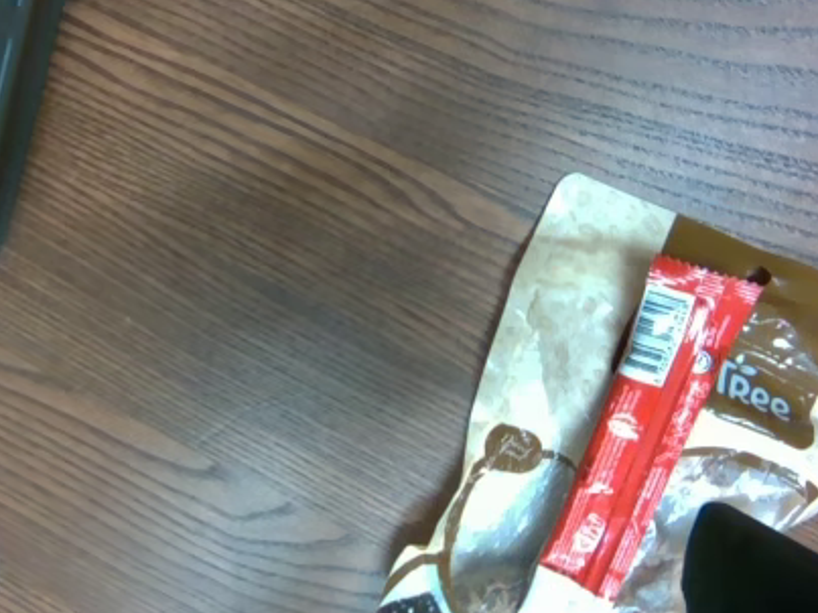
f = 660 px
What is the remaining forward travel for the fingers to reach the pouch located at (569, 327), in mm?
around 147 mm
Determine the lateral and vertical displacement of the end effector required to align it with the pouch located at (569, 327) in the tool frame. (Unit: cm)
9.1 cm to the right and 4.3 cm down
